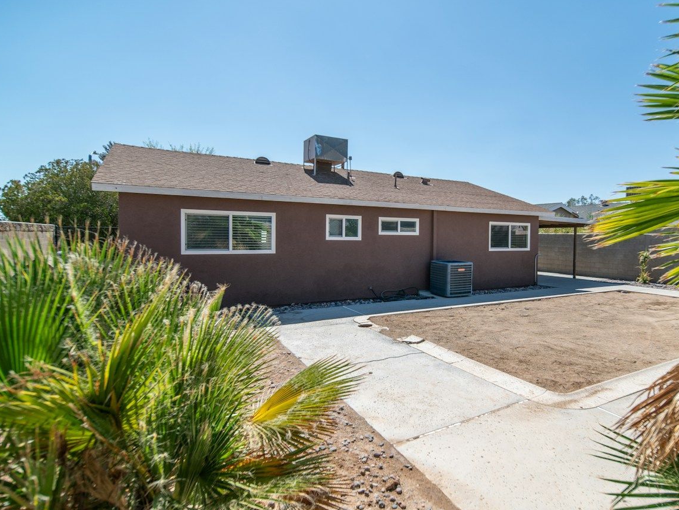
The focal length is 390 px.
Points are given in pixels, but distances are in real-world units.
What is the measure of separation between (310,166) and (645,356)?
10.5 m

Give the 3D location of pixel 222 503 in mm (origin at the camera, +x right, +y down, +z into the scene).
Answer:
(-492, 1133, 1974)

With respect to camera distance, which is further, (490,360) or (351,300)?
(351,300)

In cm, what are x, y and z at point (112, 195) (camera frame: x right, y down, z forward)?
(-951, -266, 1955)

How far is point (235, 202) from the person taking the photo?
1009 centimetres

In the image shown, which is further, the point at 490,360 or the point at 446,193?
the point at 446,193

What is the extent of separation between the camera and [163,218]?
958 cm

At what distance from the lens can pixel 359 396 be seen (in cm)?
460

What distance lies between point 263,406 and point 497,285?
39.3 ft

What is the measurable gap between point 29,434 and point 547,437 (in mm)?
3591

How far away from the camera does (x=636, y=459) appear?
1.50 m

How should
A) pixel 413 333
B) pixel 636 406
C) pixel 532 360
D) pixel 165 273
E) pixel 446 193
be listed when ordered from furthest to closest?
pixel 446 193, pixel 413 333, pixel 532 360, pixel 165 273, pixel 636 406

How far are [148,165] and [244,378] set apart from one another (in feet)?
31.4

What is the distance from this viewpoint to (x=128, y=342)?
176cm

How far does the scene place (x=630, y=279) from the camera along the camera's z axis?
14.3 metres

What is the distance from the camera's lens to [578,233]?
1274 cm

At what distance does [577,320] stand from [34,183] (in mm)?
21648

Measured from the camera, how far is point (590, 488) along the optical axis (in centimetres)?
265

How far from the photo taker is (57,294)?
6.90ft

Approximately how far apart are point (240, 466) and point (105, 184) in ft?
27.4

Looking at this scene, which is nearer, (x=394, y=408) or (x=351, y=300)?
(x=394, y=408)

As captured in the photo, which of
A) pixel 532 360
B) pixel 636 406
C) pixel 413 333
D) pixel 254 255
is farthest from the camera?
pixel 254 255

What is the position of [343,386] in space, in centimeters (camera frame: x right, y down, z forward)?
(7, 84, 259)
